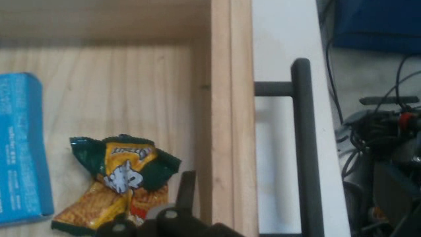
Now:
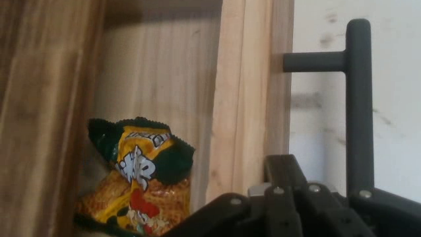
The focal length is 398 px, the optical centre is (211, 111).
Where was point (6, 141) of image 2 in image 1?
out of view
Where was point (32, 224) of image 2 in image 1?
out of view
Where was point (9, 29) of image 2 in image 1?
out of view
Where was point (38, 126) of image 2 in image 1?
out of view
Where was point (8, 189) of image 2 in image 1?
out of view
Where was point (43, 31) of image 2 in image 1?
out of view
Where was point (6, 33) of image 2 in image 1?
out of view
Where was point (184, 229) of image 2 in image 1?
on the gripper
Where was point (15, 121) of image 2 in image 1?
out of view
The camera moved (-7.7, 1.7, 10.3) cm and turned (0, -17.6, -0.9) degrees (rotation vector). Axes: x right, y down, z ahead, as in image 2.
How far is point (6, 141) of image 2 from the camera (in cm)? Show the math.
Same point in image 1: out of view, so can't triangulate
Estimated depth ≈ 23.4 cm
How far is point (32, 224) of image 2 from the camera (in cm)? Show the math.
Same point in image 1: out of view, so can't triangulate
Estimated depth ≈ 21.5 cm
